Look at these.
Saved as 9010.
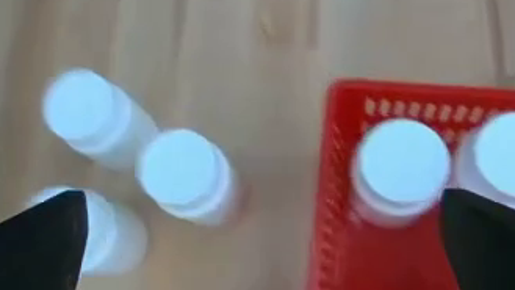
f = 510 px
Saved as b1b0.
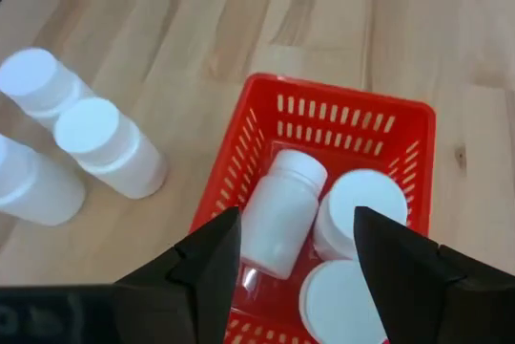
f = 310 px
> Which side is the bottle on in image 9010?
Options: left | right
left
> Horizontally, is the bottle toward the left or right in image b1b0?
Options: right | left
left
